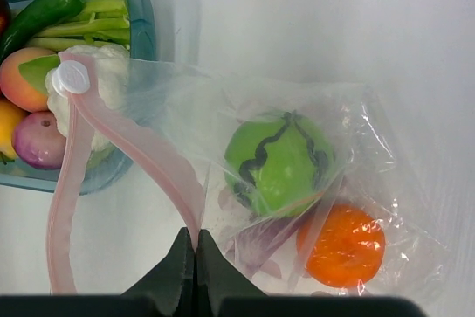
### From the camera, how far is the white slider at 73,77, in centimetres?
Around 14.2 cm.

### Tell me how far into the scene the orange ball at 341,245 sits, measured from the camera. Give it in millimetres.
Somewhere near 293 mm.

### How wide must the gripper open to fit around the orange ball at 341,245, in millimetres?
Something like 75 mm.

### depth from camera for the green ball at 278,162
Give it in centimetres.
25.7 cm, roughly.

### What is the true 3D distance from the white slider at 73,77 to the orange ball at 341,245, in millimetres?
The distance is about 249 mm.

